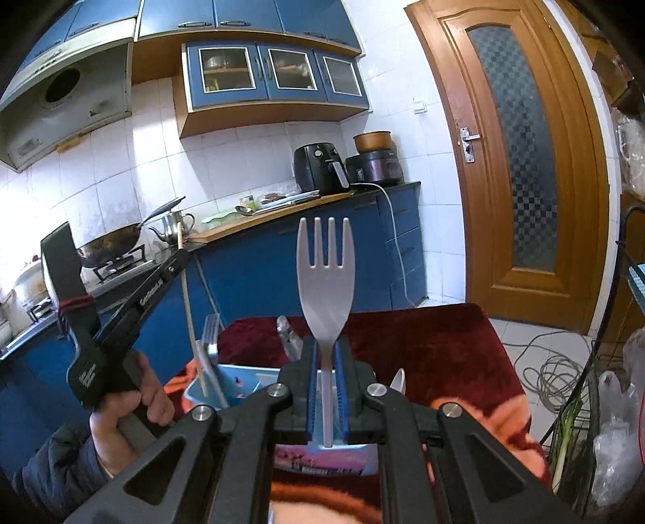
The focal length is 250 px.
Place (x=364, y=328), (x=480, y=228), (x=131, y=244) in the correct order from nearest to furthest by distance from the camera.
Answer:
(x=364, y=328) → (x=131, y=244) → (x=480, y=228)

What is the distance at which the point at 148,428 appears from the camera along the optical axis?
12.6cm

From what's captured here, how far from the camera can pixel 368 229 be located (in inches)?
43.74

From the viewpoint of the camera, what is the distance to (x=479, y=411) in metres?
0.21

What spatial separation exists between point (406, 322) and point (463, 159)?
3.312ft

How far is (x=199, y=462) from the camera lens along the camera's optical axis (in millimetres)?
43

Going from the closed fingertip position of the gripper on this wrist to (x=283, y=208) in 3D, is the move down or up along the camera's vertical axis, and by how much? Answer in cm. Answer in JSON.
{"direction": "up", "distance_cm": 29.8}

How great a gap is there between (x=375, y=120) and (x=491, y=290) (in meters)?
1.23

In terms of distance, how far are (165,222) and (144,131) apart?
51.1cm

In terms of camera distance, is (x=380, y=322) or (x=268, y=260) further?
(x=268, y=260)

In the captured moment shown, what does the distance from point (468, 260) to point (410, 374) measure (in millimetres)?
1124

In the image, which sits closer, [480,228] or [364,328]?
[364,328]

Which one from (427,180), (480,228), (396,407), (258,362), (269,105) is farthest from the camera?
(427,180)

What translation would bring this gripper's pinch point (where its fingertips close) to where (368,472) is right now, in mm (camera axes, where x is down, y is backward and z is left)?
(158, -62, -44)

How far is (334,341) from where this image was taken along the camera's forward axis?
4.68 inches

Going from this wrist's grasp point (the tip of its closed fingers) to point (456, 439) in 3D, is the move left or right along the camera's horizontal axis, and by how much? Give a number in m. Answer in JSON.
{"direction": "right", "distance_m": 0.035}

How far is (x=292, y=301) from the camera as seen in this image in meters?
0.91

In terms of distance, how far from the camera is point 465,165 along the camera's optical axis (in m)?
0.96

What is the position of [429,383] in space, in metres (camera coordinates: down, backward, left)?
(0.136, -0.285, -0.140)

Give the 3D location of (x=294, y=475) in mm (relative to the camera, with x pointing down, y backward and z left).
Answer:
(210, -204, 32)

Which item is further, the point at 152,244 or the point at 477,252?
the point at 477,252

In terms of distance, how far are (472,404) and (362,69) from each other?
1771mm

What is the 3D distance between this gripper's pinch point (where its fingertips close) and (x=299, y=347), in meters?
0.10

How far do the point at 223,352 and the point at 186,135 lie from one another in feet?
3.56

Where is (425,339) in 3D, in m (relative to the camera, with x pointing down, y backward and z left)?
(0.096, -0.369, -0.165)

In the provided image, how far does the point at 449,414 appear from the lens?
0.06m

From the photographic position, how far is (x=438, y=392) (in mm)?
266
